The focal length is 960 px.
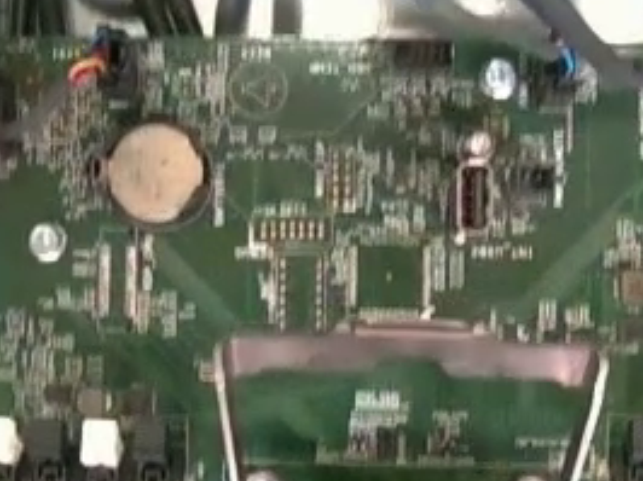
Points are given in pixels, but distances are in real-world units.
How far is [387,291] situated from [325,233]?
18 mm

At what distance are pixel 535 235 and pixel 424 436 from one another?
0.048 metres

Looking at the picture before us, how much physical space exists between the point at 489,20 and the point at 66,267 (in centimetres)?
10.7

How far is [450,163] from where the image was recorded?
0.660ft

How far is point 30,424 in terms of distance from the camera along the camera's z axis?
0.185 meters

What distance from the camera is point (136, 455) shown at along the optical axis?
0.183 m

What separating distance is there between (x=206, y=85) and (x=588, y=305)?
9.2 centimetres

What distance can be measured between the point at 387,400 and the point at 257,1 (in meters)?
0.095

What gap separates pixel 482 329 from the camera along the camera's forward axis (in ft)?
0.645

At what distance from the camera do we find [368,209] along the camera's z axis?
0.201 meters

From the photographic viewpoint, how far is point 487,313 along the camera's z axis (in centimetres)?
19.8

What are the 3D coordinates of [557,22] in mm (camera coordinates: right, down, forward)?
(41, -38, 167)

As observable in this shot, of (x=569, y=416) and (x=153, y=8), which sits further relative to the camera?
(x=153, y=8)

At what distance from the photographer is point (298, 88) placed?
8.06 inches

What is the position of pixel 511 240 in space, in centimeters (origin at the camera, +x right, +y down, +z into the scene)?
(4.0, 0.0, 19.9)

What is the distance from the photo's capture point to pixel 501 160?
0.201 m

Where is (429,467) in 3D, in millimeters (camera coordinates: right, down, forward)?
(22, 47, 196)

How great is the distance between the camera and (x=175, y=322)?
20.2 cm

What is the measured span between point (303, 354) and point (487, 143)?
56 mm
